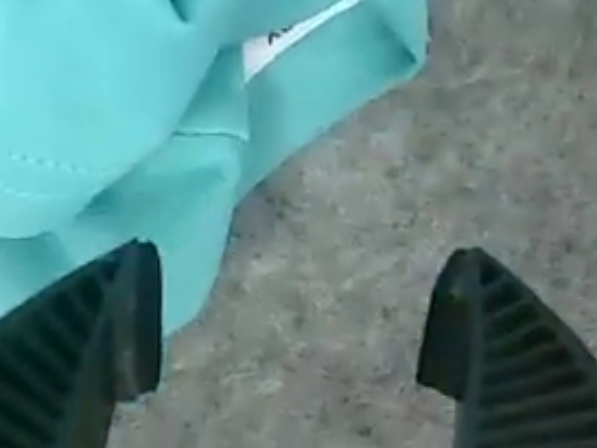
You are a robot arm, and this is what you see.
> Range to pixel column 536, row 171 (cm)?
21.7 centimeters or so.
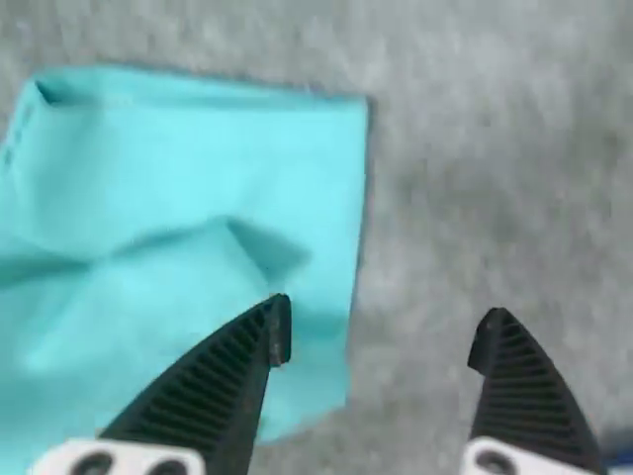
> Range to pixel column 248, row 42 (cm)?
14.6 centimeters or so.
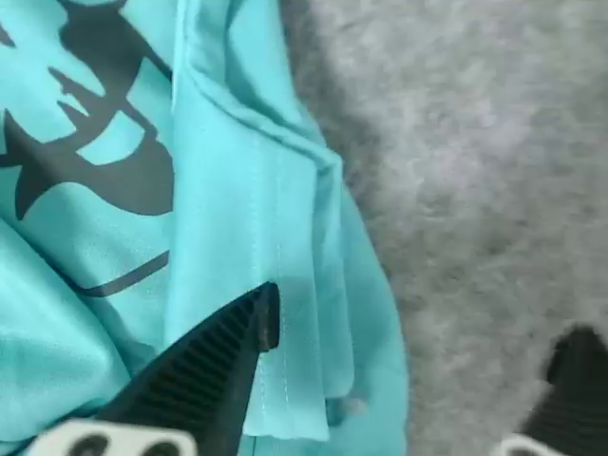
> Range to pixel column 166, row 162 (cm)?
14.0 centimeters or so.
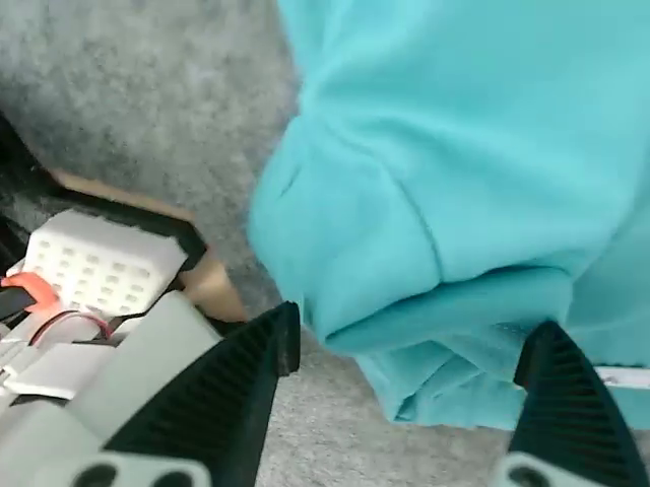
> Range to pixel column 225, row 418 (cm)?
8.9 centimeters or so.
